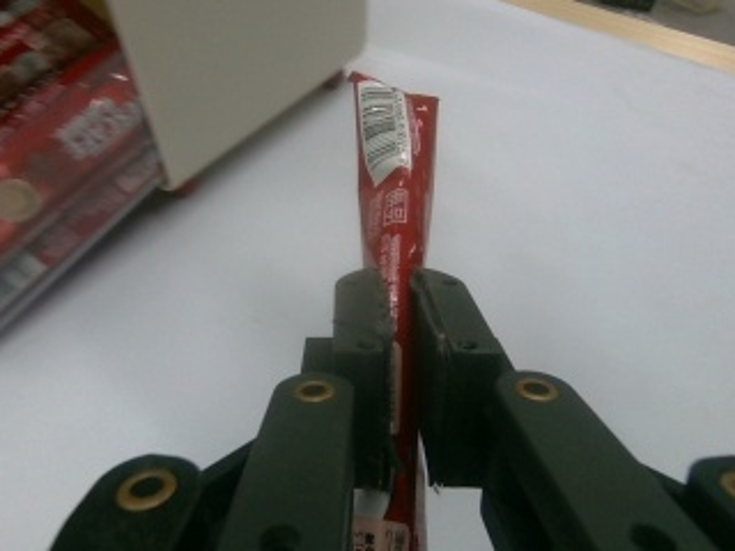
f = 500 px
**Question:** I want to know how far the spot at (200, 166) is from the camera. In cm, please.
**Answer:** 22.7 cm

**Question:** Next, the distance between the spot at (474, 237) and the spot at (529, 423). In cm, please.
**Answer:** 17.6 cm

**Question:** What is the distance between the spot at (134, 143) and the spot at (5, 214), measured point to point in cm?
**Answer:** 5.3 cm

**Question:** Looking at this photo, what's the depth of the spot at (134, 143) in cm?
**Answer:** 19.4 cm

